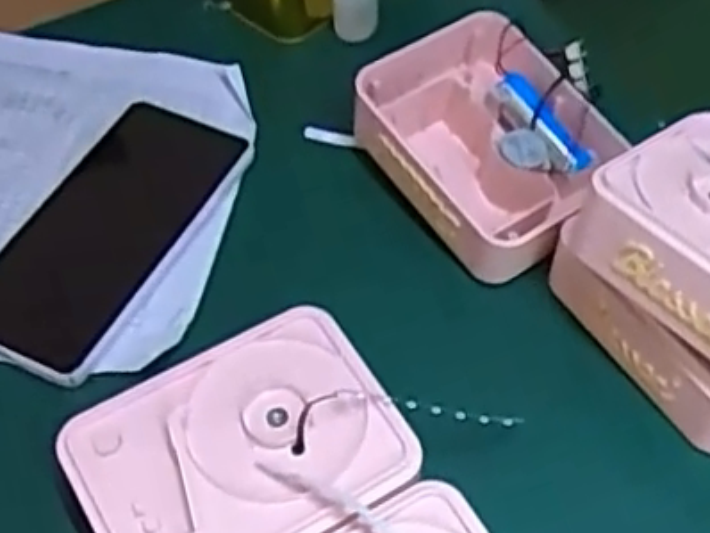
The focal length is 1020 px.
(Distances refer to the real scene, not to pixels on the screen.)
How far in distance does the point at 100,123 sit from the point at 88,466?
0.705ft

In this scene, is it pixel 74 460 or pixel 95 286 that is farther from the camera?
pixel 95 286

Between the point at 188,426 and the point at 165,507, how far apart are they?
1.30 inches

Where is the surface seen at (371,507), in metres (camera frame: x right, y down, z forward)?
(0.007, 0.095, 0.400)

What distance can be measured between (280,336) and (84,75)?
0.23m

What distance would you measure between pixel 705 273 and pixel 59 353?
0.29 meters

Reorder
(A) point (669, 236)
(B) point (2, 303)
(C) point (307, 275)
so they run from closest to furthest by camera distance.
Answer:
(A) point (669, 236)
(B) point (2, 303)
(C) point (307, 275)

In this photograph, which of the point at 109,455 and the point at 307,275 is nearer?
the point at 109,455

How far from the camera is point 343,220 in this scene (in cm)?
55.6

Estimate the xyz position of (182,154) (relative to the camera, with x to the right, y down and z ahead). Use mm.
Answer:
(-89, -59, 543)

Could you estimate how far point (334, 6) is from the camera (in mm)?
605

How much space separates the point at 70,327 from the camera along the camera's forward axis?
18.98 inches

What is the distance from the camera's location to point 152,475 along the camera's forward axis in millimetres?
410

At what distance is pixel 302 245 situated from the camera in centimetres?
55.6

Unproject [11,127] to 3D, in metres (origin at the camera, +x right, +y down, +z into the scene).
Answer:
(-0.182, -0.074, 0.559)

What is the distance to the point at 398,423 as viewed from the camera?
422 millimetres

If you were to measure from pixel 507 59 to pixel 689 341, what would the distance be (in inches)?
7.85

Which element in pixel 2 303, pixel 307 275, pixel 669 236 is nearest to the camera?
pixel 669 236

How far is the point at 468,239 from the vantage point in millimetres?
491

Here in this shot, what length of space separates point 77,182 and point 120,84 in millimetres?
77

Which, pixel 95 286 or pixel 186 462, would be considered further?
pixel 95 286

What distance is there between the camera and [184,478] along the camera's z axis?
0.41m

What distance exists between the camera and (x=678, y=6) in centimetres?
85.8
